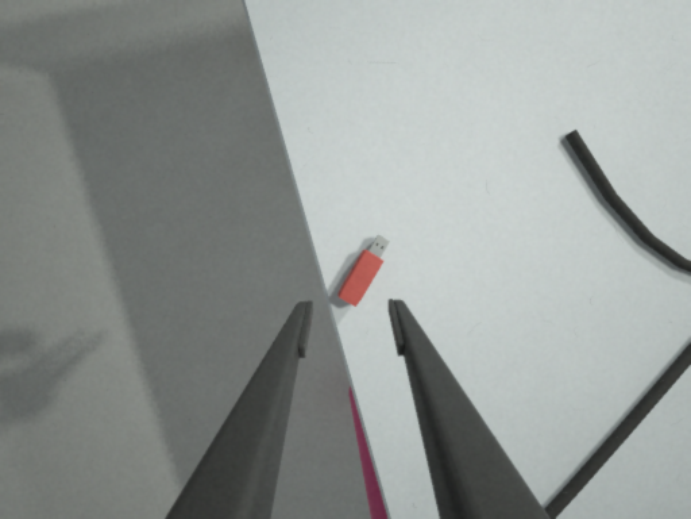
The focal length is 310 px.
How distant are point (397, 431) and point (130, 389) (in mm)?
1018

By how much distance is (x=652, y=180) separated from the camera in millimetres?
211

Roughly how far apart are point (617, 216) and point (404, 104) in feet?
0.526

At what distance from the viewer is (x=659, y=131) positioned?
0.210 meters

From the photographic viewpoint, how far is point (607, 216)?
0.209 metres

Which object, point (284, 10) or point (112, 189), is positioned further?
point (112, 189)

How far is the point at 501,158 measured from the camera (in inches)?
7.99

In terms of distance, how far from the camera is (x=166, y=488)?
93.9 centimetres

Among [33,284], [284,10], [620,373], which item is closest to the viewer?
[284,10]

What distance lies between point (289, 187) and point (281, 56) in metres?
0.765

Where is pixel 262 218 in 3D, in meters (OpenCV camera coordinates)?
(-0.247, -0.123, 0.936)

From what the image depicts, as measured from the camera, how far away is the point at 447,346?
0.669 ft

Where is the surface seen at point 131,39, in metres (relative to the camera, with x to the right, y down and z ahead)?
(-0.609, -0.625, 0.896)

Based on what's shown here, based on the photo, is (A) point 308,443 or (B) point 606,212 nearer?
(B) point 606,212

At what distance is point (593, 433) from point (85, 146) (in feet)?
3.993

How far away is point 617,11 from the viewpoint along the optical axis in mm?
206

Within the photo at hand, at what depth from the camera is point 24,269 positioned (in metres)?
0.894
